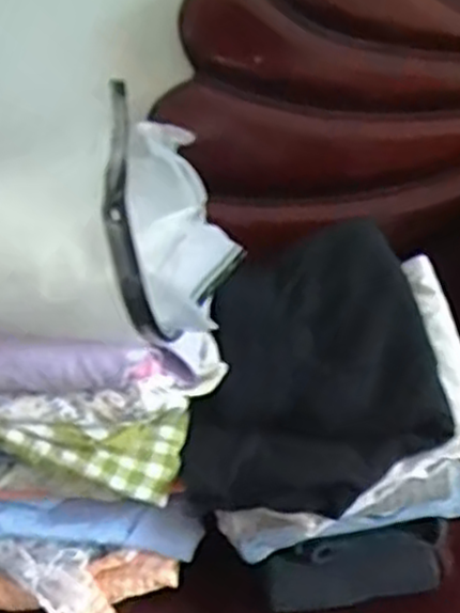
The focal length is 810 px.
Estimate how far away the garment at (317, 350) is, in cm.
54.6
